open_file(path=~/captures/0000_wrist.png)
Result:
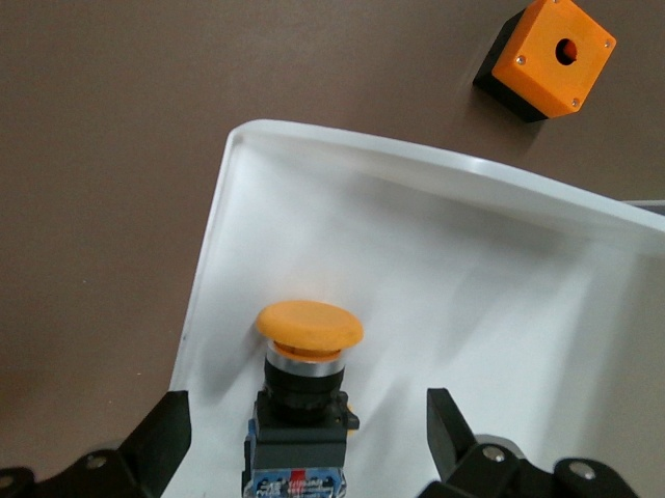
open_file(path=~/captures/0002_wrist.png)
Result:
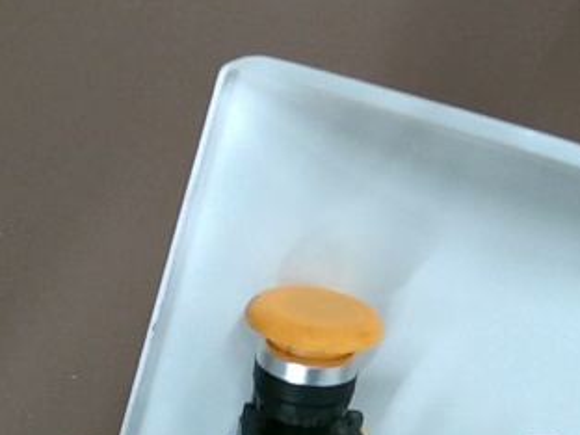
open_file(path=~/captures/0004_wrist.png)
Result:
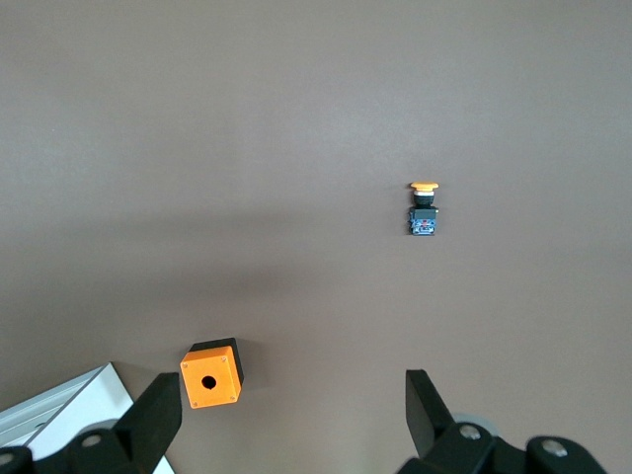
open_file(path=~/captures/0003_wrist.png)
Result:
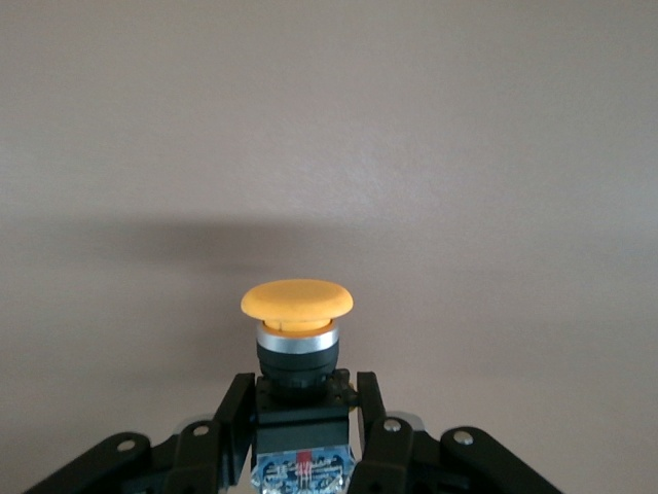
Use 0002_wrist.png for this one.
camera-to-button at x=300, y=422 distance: 20.0 centimetres.
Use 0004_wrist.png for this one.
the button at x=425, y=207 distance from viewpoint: 56.8 centimetres.
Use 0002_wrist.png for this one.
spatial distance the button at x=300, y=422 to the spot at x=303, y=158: 7.3 centimetres.
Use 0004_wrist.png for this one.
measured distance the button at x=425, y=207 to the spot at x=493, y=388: 33.6 centimetres.
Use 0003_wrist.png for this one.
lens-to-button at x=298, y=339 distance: 13.5 centimetres.
